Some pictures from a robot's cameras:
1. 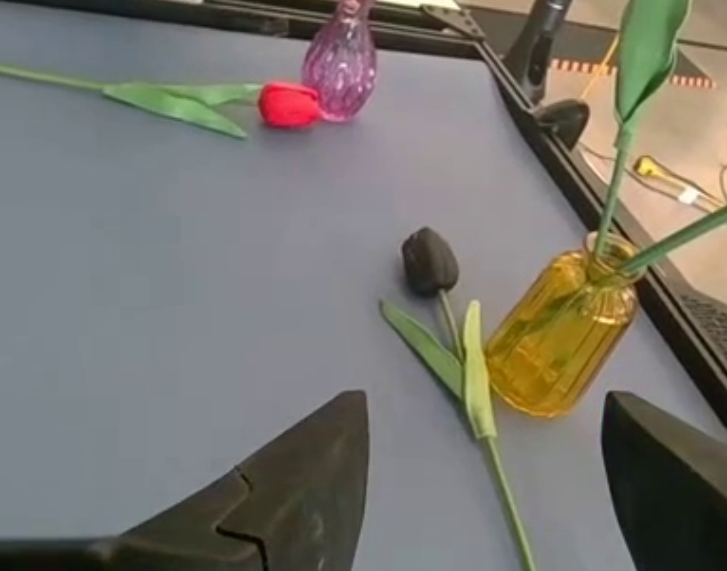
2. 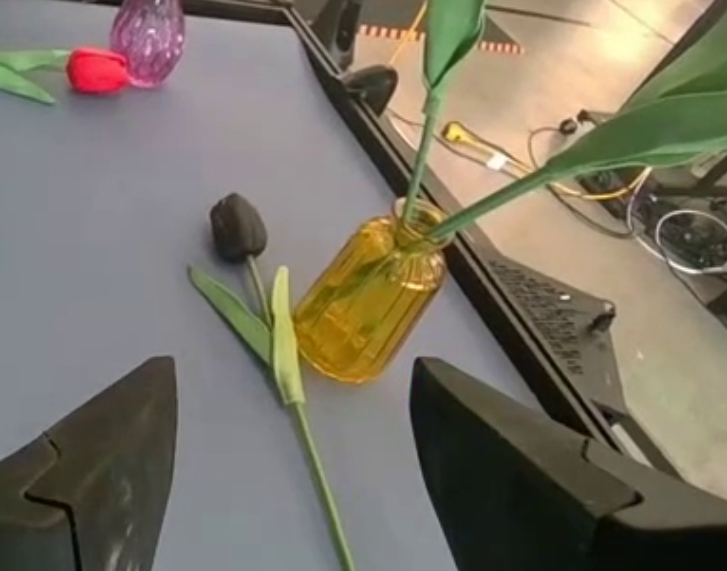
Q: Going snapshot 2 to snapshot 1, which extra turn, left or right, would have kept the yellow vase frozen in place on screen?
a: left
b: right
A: b
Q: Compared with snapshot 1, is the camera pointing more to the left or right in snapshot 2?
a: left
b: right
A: b
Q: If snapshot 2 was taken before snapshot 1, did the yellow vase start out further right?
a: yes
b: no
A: b
